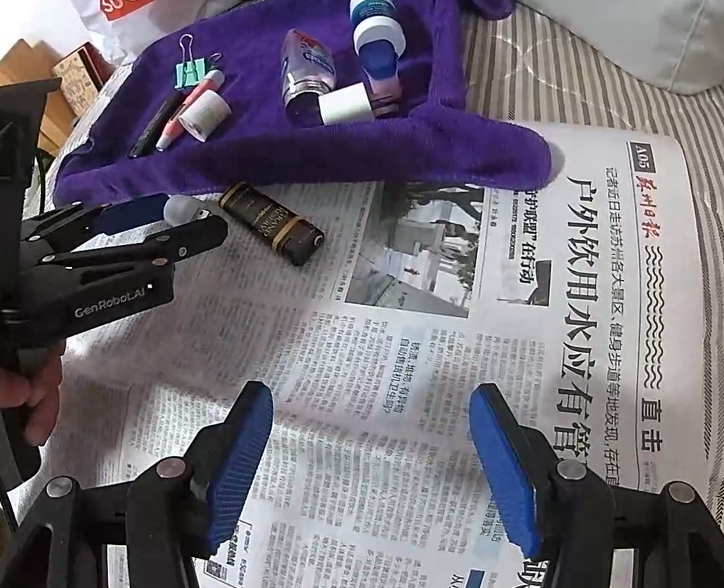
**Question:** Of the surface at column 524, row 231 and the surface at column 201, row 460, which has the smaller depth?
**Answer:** the surface at column 201, row 460

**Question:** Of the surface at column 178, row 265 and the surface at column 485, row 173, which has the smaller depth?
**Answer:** the surface at column 485, row 173

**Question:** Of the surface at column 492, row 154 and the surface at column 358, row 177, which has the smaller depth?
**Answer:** the surface at column 492, row 154

